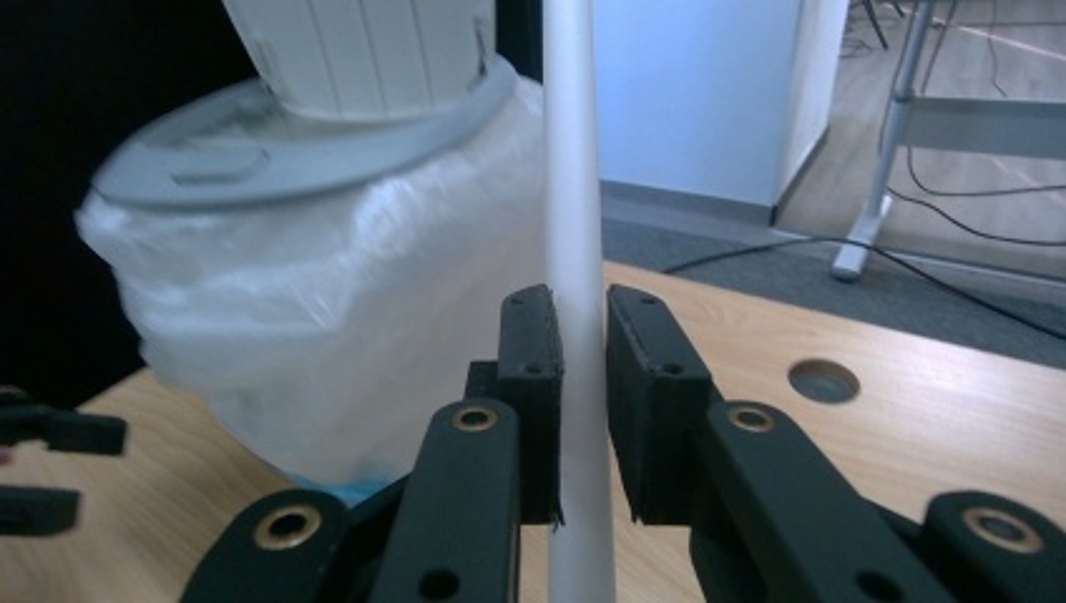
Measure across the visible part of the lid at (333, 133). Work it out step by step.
Physical size ≈ 18.0 cm
Opposite edges: (113, 154), (486, 120)
Apparent size = sqrt((486 - 113)^2 + (154 - 120)^2) = 375 px
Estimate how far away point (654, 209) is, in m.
1.952
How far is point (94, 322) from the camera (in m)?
1.130
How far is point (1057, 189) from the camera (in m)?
1.733
